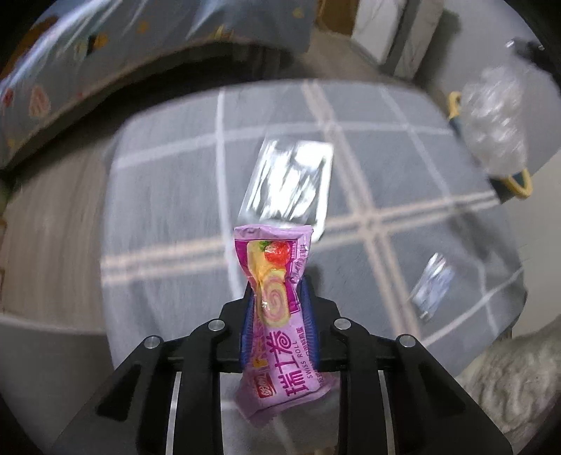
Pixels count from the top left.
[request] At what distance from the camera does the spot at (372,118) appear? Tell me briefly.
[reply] The depth is 0.24 meters.
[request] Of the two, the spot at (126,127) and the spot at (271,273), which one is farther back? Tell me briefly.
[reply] The spot at (126,127) is more distant.
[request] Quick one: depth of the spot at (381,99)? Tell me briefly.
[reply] It's about 0.26 meters away.
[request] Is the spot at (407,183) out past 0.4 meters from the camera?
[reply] no
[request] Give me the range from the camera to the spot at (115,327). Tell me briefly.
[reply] Its depth is about 0.13 meters.
